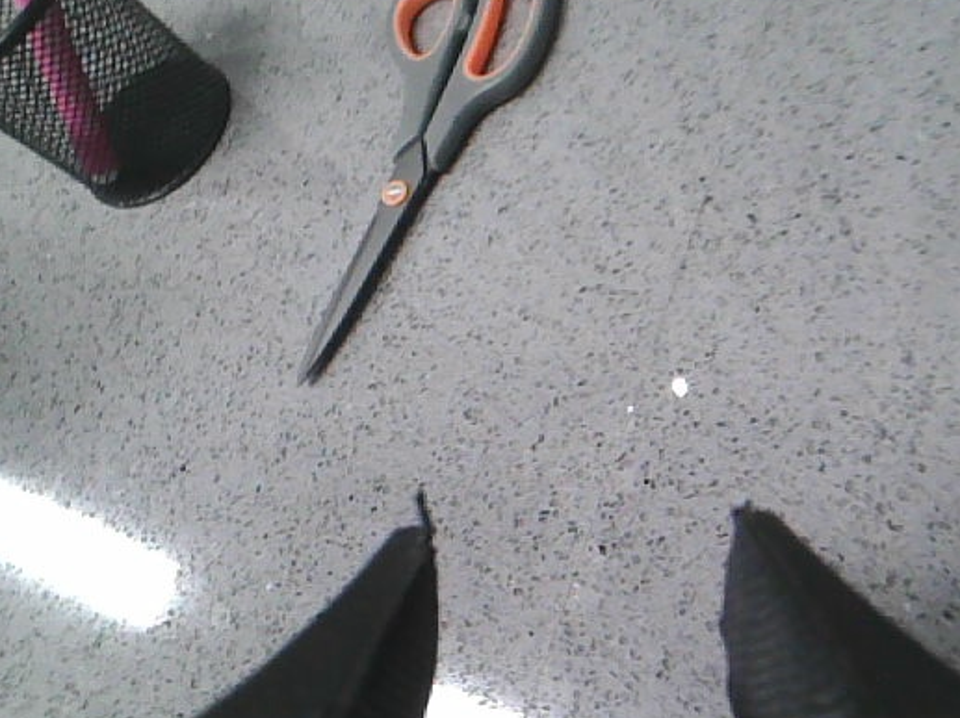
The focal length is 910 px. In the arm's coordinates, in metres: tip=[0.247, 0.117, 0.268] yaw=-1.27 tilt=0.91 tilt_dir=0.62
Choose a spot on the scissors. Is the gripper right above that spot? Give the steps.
Scissors: pixel (454, 88)
Going straight down, the gripper lands at: (809, 705)
Error right in the image ≈ -0.102 m
Error up in the image ≈ 0.233 m
Image right, in the arm's axes = (cos(yaw), sin(yaw)) = (cos(-1.27), sin(-1.27)) = (0.296, -0.955)
Image up, in the arm's axes = (-sin(yaw), cos(yaw)) = (0.955, 0.296)
Move = error right · image right + error up · image up = -0.102 · (0.296, -0.955) + 0.233 · (0.955, 0.296) = (0.192, 0.166) m
New position = tip + move = (0.247, 0.117) + (0.192, 0.166) = (0.439, 0.283) m
Length of the move = √(0.192² + 0.166²) = 0.254 m
Lined up (within 0.02 m)? 0.254 ≥ 0.02, so no
